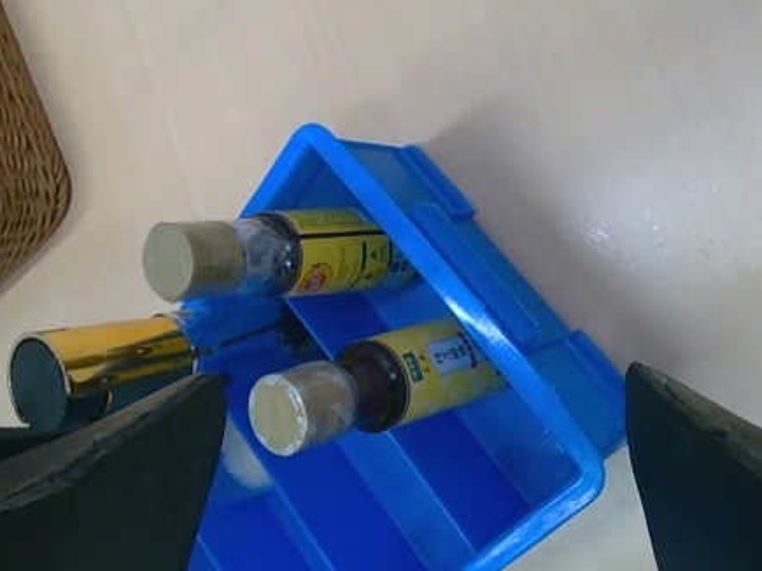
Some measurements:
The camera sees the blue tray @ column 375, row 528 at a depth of 39.2cm.
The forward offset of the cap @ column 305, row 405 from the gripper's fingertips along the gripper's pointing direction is 3.5cm.
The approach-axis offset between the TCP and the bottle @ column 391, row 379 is 6.3cm.
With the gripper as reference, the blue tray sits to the left.
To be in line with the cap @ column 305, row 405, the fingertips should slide 4.0cm to the left.
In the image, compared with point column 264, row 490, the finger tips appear higher.
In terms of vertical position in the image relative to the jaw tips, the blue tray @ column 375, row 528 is further down.
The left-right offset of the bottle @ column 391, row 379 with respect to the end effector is 1.5cm to the left.
